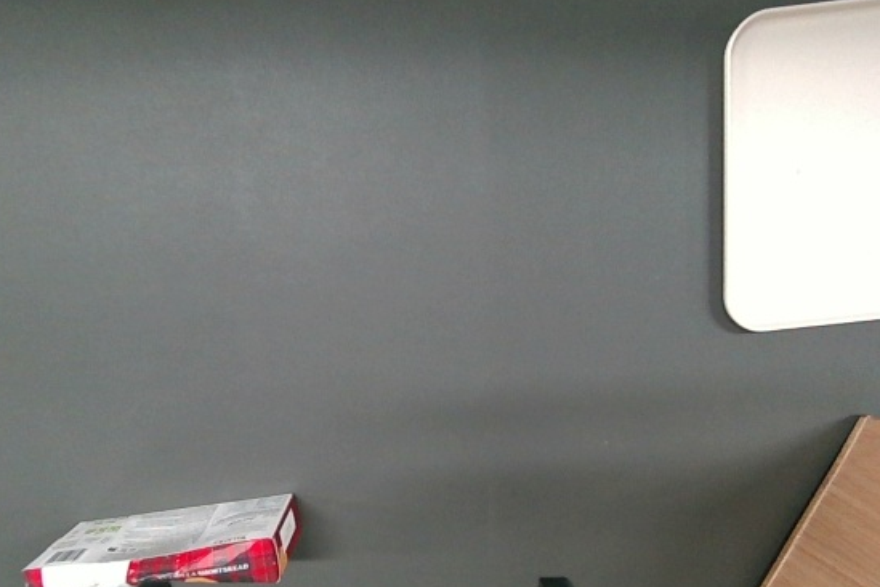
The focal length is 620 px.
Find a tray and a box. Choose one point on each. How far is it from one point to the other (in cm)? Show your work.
Tray: at (826, 169), depth ≈ 53.5 cm
Box: at (169, 550), depth ≈ 51.8 cm
Difference across the image ≈ 65.0 cm
Depth difference = 53.5 - 51.8 = 1.7 cm
Straight-line distance = sqrt(difference across the image^2 + depth difference^2) = sqrt(65.0^2 + 1.7^2) = 65.0 cm
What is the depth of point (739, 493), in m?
0.603
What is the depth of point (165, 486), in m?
0.604
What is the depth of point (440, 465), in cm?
59.8
